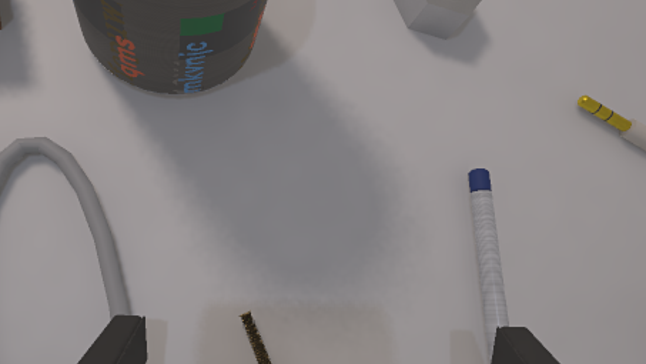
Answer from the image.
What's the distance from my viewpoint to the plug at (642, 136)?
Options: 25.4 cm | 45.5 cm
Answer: 25.4 cm
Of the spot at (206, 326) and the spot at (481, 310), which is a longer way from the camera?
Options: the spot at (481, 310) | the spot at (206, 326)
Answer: the spot at (481, 310)
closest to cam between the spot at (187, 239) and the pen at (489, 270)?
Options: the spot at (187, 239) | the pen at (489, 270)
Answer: the spot at (187, 239)
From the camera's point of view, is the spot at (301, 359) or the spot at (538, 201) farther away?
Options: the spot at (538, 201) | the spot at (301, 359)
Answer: the spot at (538, 201)
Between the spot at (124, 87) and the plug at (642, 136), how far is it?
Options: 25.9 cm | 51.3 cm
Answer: 25.9 cm
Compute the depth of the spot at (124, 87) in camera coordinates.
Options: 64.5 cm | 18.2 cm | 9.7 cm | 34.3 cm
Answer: 18.2 cm
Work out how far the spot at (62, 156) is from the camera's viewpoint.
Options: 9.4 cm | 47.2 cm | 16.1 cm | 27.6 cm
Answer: 16.1 cm
